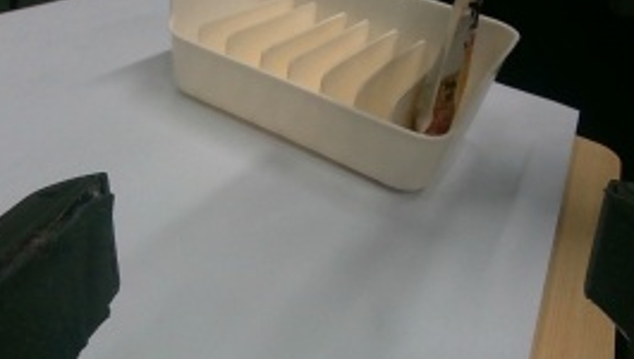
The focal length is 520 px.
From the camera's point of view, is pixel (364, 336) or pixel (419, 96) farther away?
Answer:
pixel (419, 96)
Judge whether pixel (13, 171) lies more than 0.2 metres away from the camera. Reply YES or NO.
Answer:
YES
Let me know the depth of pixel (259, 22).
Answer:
about 0.389 metres
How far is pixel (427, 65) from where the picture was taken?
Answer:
about 0.412 metres
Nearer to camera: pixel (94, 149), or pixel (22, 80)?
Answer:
pixel (94, 149)
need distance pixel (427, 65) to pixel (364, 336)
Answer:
about 0.240 metres
